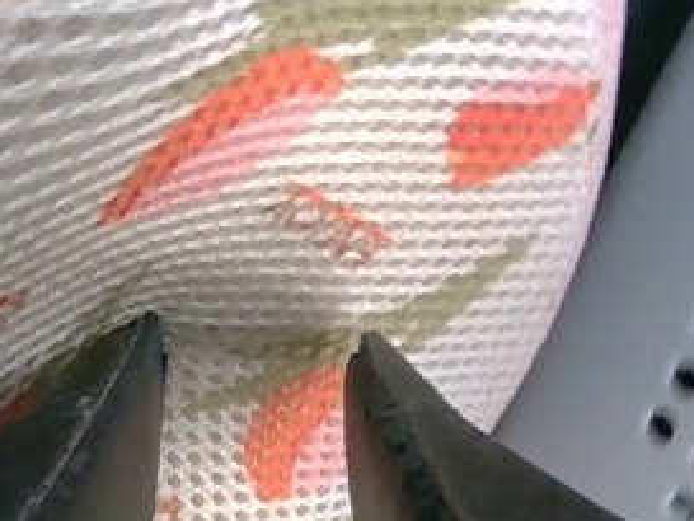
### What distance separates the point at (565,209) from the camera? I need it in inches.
About 6.3 inches.

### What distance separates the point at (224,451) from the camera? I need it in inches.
About 5.8 inches.

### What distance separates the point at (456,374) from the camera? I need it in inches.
About 6.7 inches.

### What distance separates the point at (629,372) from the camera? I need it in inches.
About 8.3 inches.

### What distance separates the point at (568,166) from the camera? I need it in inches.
About 6.1 inches.

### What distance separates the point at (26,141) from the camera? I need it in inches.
About 3.8 inches.

